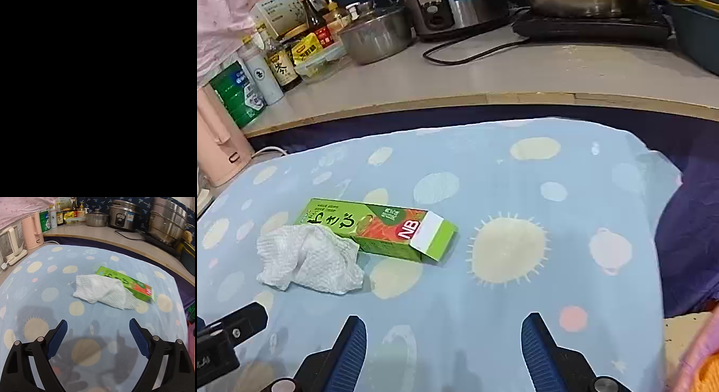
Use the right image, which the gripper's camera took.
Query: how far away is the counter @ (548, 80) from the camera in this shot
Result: 0.374 metres
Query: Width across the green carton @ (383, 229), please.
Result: 0.044 metres
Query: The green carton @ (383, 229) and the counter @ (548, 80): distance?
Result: 0.289 metres
